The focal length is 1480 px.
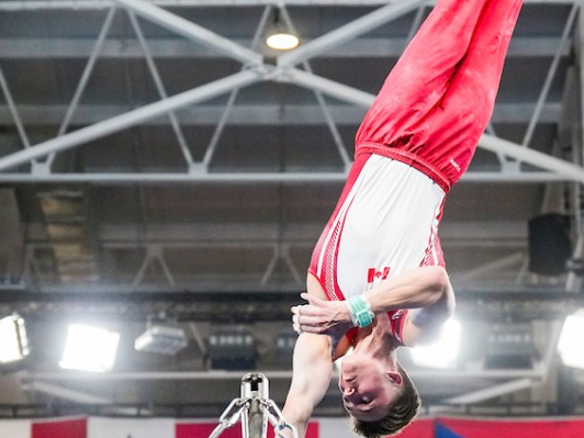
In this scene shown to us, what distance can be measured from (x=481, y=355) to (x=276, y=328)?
4.23 meters

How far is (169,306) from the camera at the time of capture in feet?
42.3

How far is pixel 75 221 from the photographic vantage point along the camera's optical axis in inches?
597

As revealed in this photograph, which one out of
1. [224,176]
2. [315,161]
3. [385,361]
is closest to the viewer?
[385,361]

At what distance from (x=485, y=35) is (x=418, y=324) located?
1.05 meters

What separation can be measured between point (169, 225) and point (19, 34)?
139 inches

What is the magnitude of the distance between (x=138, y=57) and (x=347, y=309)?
971 centimetres

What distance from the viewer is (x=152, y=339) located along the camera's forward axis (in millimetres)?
13857

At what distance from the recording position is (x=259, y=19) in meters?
12.6

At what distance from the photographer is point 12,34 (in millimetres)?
13124

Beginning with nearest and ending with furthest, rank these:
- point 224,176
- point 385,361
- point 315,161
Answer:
point 385,361 → point 224,176 → point 315,161

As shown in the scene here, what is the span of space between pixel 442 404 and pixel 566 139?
3950 mm

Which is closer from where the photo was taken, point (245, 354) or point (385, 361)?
point (385, 361)

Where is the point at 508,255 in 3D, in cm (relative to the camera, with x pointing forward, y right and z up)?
(1632, 240, -40)

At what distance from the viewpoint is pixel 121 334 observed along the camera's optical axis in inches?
530

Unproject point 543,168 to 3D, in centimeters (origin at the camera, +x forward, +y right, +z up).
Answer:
(1169, 200, 40)

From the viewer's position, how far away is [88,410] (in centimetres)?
1872

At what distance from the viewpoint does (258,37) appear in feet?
37.1

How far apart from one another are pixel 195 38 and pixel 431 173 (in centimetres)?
634

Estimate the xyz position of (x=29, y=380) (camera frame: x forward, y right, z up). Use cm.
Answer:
(1620, -284, -175)

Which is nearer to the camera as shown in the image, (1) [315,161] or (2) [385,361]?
(2) [385,361]

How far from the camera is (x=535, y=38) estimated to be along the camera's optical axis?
13034mm

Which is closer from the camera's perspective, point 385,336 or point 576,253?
point 385,336
